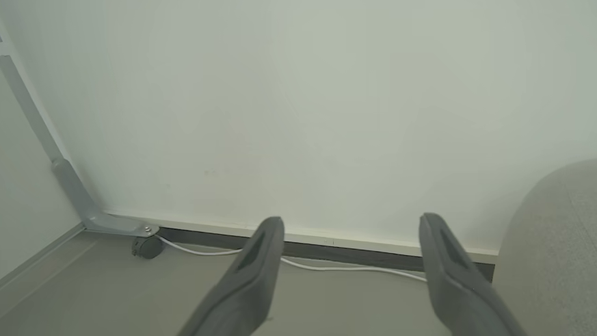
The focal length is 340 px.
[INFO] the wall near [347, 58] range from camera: 54.3 centimetres
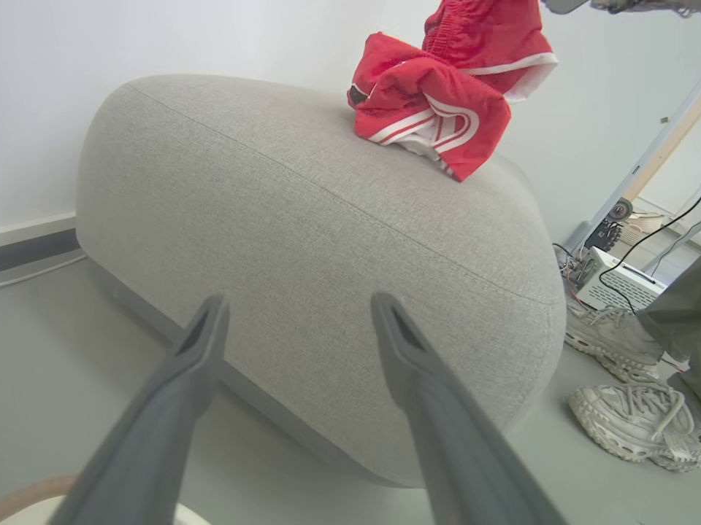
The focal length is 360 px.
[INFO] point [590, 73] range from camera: 130.7 centimetres
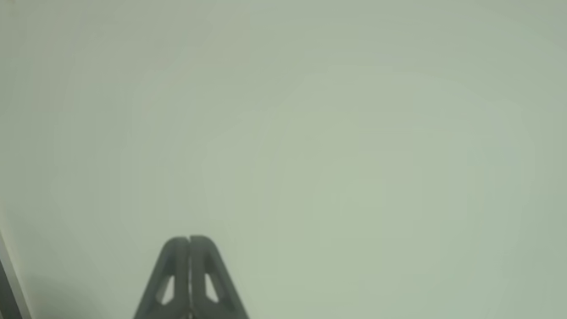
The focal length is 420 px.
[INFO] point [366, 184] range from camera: 80.8 centimetres
